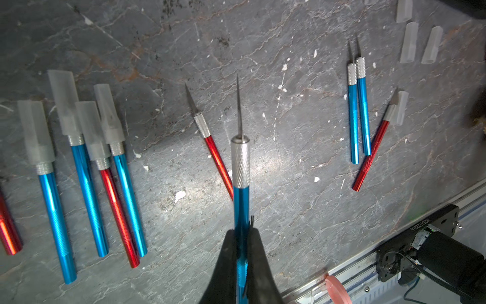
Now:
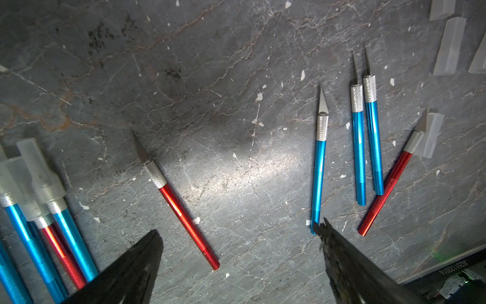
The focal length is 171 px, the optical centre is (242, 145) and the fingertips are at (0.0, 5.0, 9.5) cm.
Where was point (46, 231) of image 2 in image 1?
[104, 173]
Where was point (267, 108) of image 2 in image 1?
[290, 77]
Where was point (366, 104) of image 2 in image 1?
[358, 80]
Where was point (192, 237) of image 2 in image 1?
[227, 188]
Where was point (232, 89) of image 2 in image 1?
[265, 58]
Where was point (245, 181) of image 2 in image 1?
[270, 138]
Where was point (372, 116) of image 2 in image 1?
[362, 89]
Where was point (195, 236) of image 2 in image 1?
[230, 186]
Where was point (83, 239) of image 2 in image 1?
[130, 188]
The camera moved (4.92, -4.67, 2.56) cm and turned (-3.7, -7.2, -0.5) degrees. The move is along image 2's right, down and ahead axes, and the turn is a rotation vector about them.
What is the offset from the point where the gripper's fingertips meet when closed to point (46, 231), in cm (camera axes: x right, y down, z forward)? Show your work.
Same point in image 1: (104, 173)
Lens distortion: small
Corrected for the turn = (104, 173) rotated by (3.7, 7.2, 0.5) degrees = (137, 159)
Disparity in x = 137 - 46 = 91 px
Pixels from centre = 137 - 242 = -105 px
Depth = (focal length · move right - pixels from centre · move ahead) / disparity = (171 · 4.92 - (-105) · 2.56) / 91 = (841.32 - (-268.8)) / 91 = 1110.12 / 91 = 12.2 cm
Right of the camera ≈ -14.1 cm
Down from the camera ≈ 5.8 cm
Offset = (right, down, depth) - fingertips = (-14.1, 5.8, 12.2) - (0.0, 5.0, 9.5) = (-14.1, 0.8, 2.7) cm
If I closed now, would that point be between the fingertips? no
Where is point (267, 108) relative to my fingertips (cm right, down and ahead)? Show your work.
Same point in image 1: (290, 77)
Lens distortion: small
Corrected for the turn = (290, 77) rotated by (3.7, 7.2, 0.5) degrees = (317, 61)
Disparity in x = 317 - 267 = 50 px
Pixels from centre = 317 - 242 = 75 px
Depth = (focal length · move right - pixels from centre · move ahead) / disparity = (171 · 4.92 - 75 · 2.56) / 50 = (841.32 - 192) / 50 = 649.32 / 50 = 13.0 cm
Right of the camera = (x - centre x) · depth / focal length = (267 - 242) · 13.0 / 171 = 1.9 cm
Down from the camera = (y - centre y) · depth / focal length = (108 - 145) · 13.0 / 171 = -2.8 cm
Offset = (right, down, depth) - fingertips = (1.9, -2.8, 13.0) - (0.0, 5.0, 9.5) = (1.9, -7.8, 3.5) cm
If I closed now, would that point be between the fingertips? no
